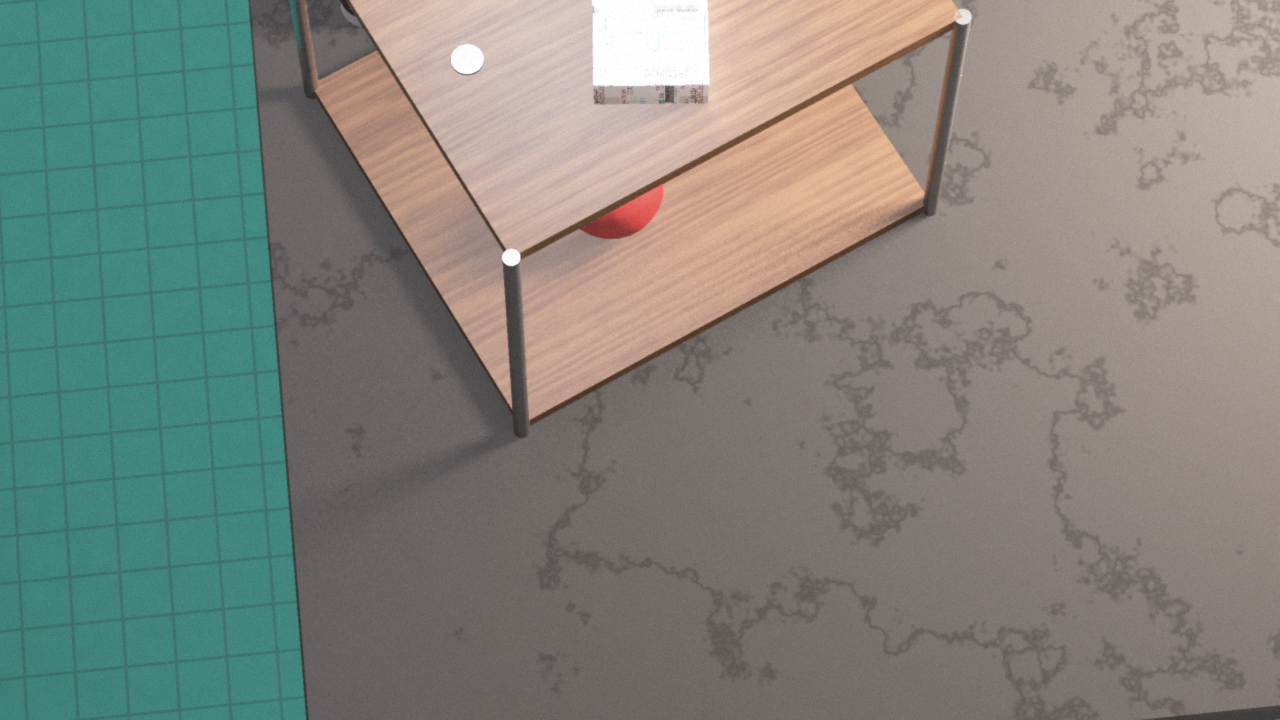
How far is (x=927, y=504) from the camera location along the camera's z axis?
289.0cm

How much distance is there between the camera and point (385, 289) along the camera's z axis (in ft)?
9.684

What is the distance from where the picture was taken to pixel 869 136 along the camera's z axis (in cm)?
298.7

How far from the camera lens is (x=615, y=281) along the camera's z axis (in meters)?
2.942

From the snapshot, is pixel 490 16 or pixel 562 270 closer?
pixel 490 16

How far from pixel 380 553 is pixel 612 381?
21.1 centimetres

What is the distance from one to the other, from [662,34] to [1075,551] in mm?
511

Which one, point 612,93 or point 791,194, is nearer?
point 612,93

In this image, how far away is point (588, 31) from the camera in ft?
8.812

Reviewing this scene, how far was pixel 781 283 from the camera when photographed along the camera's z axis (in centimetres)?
294.3

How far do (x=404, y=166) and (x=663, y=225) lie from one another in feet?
0.645

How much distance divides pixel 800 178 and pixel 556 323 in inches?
8.40

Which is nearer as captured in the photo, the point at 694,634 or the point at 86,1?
the point at 694,634

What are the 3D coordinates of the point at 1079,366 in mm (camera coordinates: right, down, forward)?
(319, 5, 2931)

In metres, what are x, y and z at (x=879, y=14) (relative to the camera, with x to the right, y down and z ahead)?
(0.160, -0.230, 2.692)

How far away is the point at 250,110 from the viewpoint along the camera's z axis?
3.989m

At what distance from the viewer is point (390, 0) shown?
2694 mm
